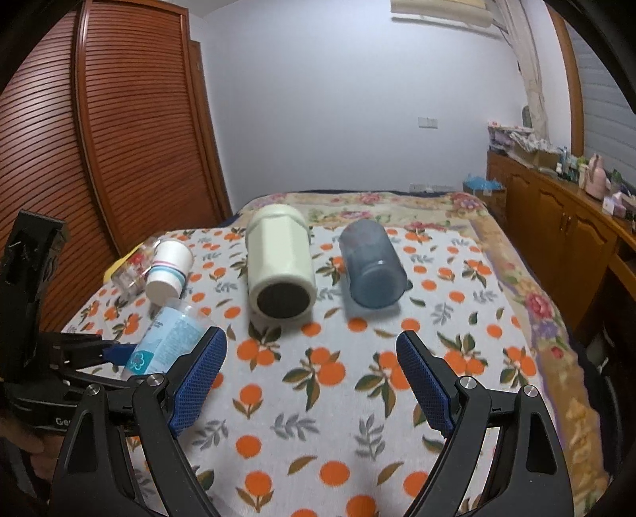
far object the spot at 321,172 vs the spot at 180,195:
The spot at 321,172.
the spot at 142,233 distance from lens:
83.4cm.
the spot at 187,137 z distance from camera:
104.9cm.
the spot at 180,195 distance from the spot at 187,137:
33.1cm.
